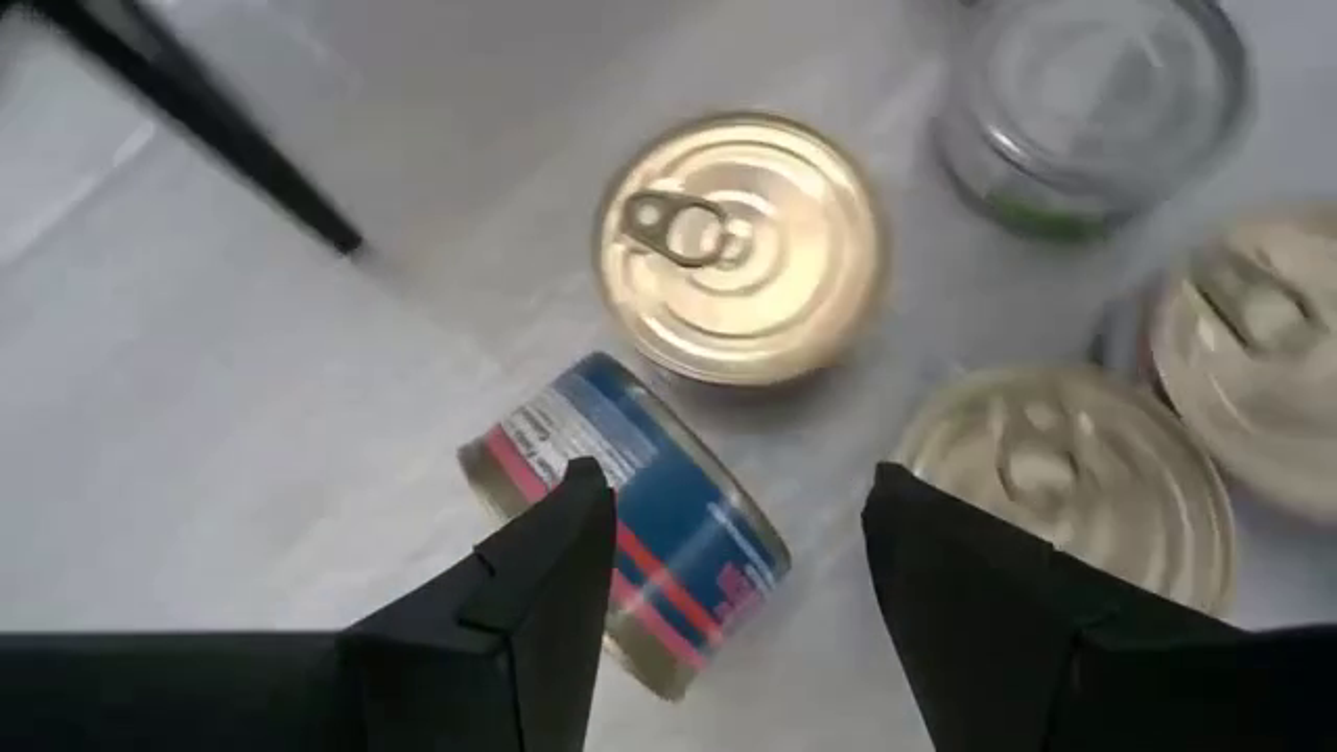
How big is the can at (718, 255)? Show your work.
Actual span ≈ 8.6 cm
Endpoints: (600, 285), (875, 217)
Span in the image = √((875 − 600)² + (285 − 217)²) = 283 px
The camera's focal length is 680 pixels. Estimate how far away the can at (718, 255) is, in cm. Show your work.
Distance from the camera = focal length × actual span ÷ span in the image = 680 × 8.6 ÷ 283 = 20.7 cm
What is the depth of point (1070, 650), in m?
0.06
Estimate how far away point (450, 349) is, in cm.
25.1
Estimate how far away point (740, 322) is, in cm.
19.8
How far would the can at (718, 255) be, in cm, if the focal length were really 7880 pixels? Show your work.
Distance from the camera = focal length × actual span ÷ span in the image = 7880 × 8.6 ÷ 283 = 239.5 cm
